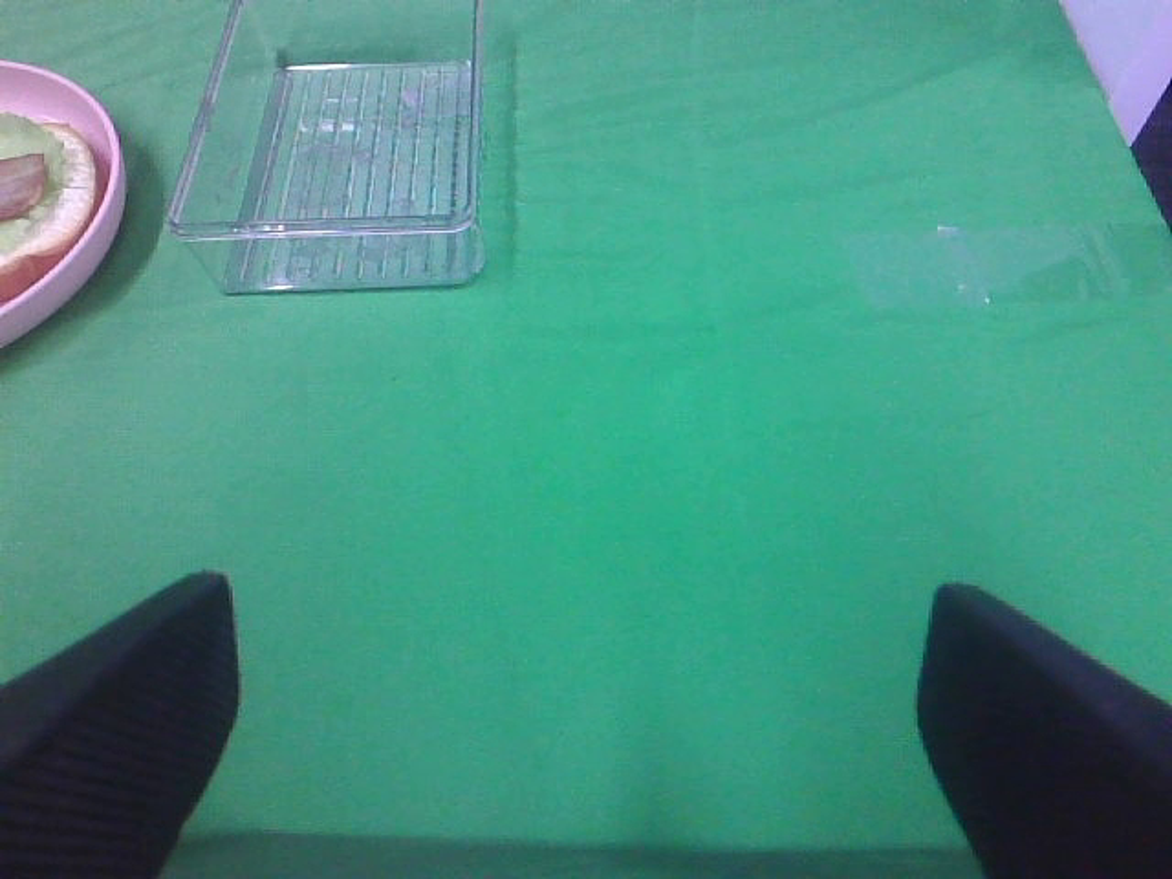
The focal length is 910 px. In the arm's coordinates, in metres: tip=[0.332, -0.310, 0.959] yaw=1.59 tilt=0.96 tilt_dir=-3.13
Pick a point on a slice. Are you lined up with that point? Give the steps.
Slice: pixel (39, 237)
Where the gripper would land if lowered straight down: (567, 878)
Error right in the picture ≈ -0.241 m
Error up in the picture ≈ 0.264 m
Picture right, in the arm's axes = (cos(yaw), sin(yaw)) = (cos(1.59), sin(1.59)) = (-0.019, 1.000)
Picture up, in the arm's axes = (-sin(yaw), cos(yaw)) = (-1.000, -0.019)
Move = error right × picture right + error up × picture up = -0.241 × (-0.019, 1.000) + 0.264 × (-1.000, -0.019) = (-0.259, -0.246) m
Goal = tip + move = (0.332, -0.310) + (-0.259, -0.246) = (0.073, -0.556) m
Length of the move = √((-0.259)² + (-0.246)²) = 0.357 m
Lined up (within 0.02 m)? 0.357 ≥ 0.02, so no
